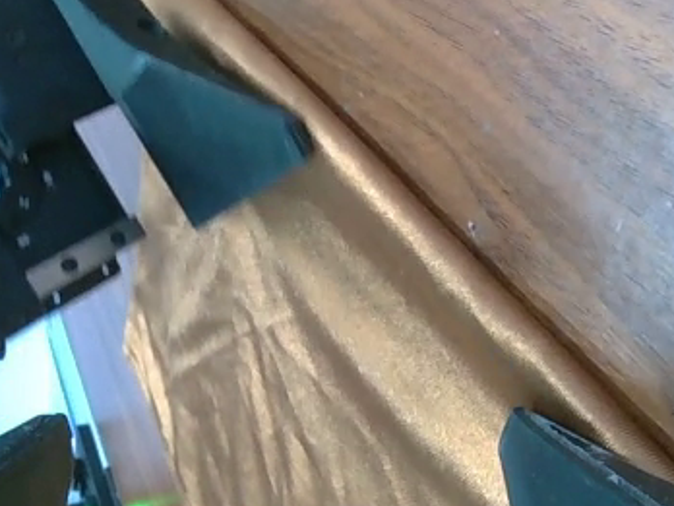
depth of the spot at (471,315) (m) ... 0.163
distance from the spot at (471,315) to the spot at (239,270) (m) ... 0.136
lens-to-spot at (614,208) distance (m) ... 0.129
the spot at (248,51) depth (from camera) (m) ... 0.251
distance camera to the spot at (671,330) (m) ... 0.120
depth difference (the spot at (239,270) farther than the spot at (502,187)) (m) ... 0.129
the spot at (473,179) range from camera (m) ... 0.161
